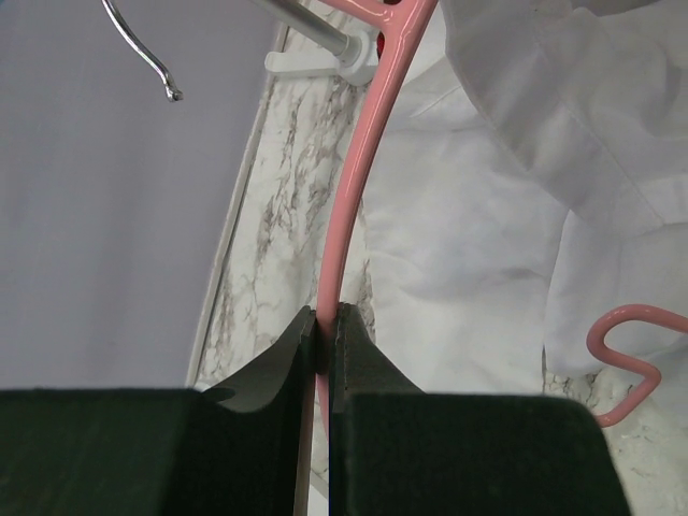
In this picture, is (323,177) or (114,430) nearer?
(114,430)

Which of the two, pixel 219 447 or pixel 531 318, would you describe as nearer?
pixel 219 447

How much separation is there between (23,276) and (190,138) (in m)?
0.283

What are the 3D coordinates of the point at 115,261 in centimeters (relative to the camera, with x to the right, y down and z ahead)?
(-32.7, -0.3, 58.9)

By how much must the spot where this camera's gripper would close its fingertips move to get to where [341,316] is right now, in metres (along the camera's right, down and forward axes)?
(0.005, -0.002, -0.022)

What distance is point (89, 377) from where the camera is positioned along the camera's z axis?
1.978 feet

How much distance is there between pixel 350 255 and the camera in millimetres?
481

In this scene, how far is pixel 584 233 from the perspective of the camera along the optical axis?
25.4cm

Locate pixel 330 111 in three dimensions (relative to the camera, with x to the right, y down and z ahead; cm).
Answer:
(-2.2, -19.6, 54.1)

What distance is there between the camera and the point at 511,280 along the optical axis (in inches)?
12.71

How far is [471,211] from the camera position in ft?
1.018

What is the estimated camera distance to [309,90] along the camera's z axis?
0.580 meters

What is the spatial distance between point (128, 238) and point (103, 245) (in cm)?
3.3

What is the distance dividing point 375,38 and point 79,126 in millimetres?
380

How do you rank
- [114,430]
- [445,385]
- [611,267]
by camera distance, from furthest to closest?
[445,385]
[611,267]
[114,430]

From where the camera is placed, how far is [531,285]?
1.064ft

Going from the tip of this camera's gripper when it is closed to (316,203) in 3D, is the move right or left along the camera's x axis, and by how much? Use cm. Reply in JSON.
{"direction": "left", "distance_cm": 3.3}

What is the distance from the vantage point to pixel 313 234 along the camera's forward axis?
1.740 feet

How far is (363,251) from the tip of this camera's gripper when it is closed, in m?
0.323

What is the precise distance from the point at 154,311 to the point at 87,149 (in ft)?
0.810

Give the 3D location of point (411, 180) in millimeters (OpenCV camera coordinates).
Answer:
(51, -68, 344)

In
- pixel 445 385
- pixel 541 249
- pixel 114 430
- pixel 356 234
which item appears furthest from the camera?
pixel 356 234

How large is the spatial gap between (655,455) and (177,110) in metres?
0.646

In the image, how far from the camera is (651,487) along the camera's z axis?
0.271 m

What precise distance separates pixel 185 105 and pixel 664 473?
2.153 feet

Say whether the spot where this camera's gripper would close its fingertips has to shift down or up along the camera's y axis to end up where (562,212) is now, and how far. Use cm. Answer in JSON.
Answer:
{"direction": "up", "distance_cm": 5.1}

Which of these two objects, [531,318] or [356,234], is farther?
[356,234]
